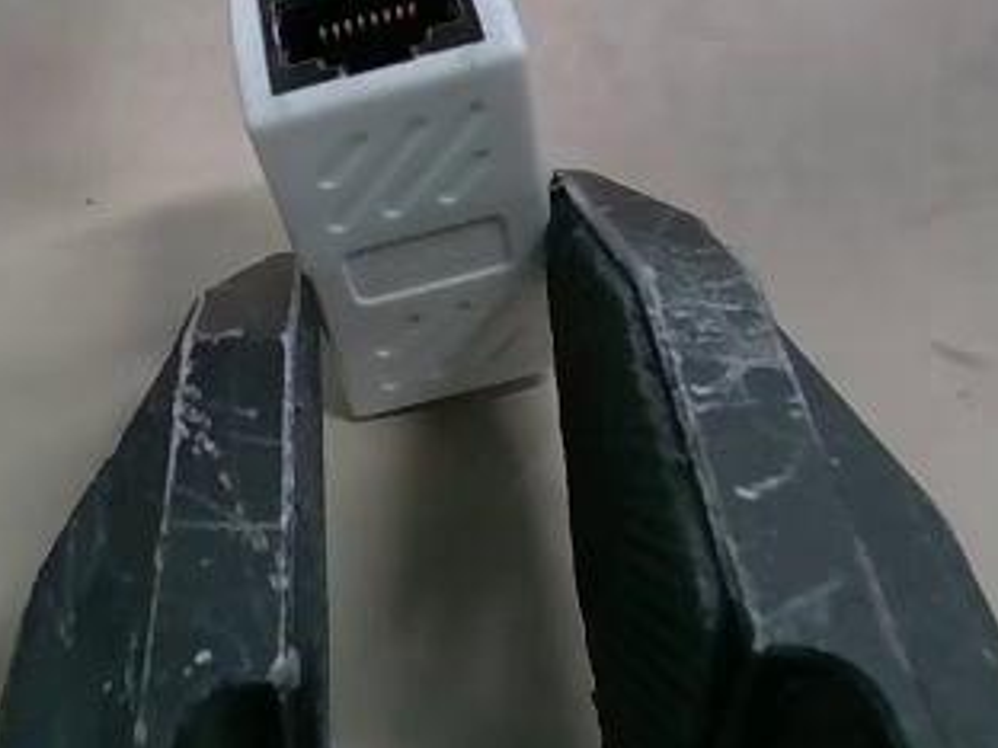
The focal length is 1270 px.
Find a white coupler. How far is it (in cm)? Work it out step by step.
Location: (382, 183)
Endpoints: (281, 208), (534, 139)
Span in pixels = √((534 - 281)² + (208 - 139)²) = 262 px
True span ≈ 1.8 cm
Depth = focal length × true span / span in pixels = 1270 × 1.8 / 262 = 8.7 cm
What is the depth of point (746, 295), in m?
0.08
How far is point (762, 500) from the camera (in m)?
0.06
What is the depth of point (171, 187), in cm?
12.3
